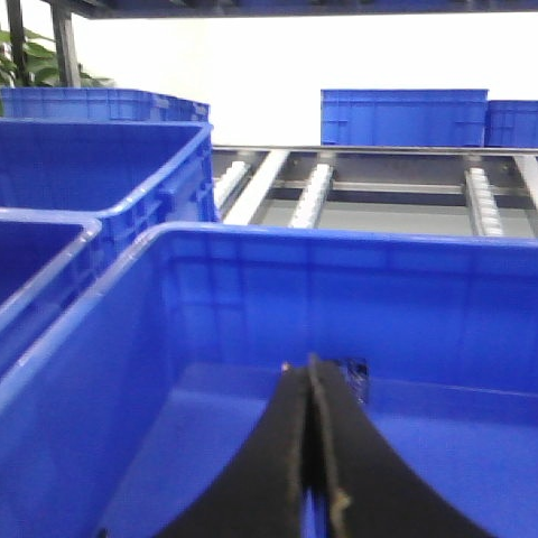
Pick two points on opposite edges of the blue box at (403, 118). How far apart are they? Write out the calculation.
True span ≈ 42.2 cm
Opposite edges: (322, 118), (484, 118)
Span in the image = 484 - 322 = 162 px
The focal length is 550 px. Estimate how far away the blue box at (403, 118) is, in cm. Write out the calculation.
Distance from the camera = focal length · true span / span in the image = 550 · 42.2 / 162 = 143.3 cm
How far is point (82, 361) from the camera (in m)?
0.38
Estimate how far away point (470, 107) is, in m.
1.42
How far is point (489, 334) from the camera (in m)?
0.49
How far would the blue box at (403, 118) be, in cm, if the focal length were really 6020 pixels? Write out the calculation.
Distance from the camera = focal length · true span / span in the image = 6020 · 42.2 / 162 = 1568.2 cm
